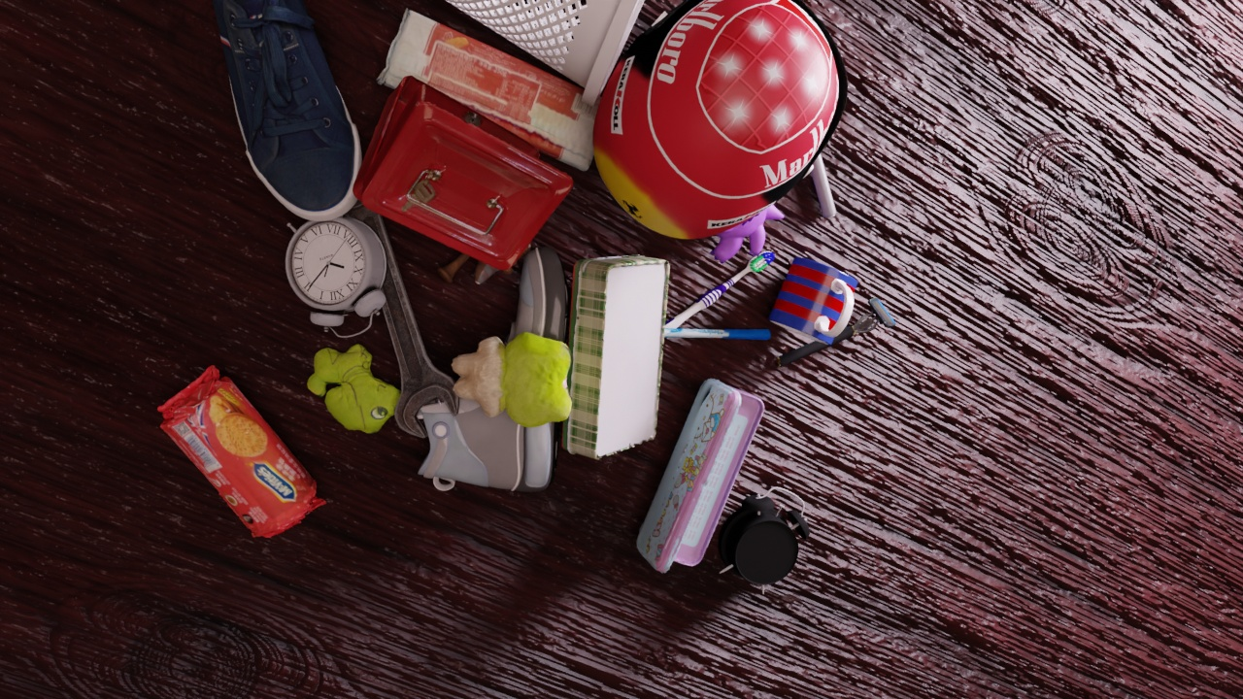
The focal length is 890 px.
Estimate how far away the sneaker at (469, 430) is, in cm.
91.9
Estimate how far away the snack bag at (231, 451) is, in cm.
87.7
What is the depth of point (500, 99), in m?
0.878
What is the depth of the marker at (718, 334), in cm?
99.4
